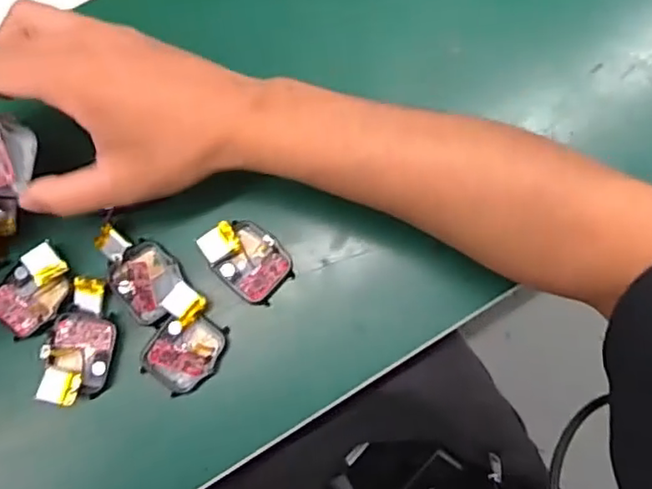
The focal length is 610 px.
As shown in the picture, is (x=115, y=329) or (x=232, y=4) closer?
(x=115, y=329)

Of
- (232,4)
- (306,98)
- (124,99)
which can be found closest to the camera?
(124,99)

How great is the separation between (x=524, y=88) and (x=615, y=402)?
206 mm

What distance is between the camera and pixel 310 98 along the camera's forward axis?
12.10 inches

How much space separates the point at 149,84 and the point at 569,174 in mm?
207

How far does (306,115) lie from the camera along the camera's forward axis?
300 millimetres

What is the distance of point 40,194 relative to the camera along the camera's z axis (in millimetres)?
301

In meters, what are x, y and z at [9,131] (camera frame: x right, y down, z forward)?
(-0.164, -0.059, 0.315)

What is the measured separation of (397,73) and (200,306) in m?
0.20

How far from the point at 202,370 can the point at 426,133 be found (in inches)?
7.17

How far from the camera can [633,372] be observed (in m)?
0.30

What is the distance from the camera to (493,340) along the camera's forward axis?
109.1 centimetres

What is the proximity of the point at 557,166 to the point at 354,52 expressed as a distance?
167 mm

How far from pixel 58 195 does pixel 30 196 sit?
17 mm

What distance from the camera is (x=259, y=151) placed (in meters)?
0.30

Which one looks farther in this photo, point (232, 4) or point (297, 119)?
point (232, 4)

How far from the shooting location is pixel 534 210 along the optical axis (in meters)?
0.30

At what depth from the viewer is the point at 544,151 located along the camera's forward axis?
30.4 centimetres

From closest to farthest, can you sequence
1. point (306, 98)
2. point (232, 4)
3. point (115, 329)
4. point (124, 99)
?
point (124, 99) < point (306, 98) < point (115, 329) < point (232, 4)

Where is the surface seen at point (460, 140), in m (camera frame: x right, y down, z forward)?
(0.068, -0.053, 0.307)

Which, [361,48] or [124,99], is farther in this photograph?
[361,48]

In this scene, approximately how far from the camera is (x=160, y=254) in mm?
361

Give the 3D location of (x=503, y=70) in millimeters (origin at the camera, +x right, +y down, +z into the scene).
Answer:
(118, -116, 403)
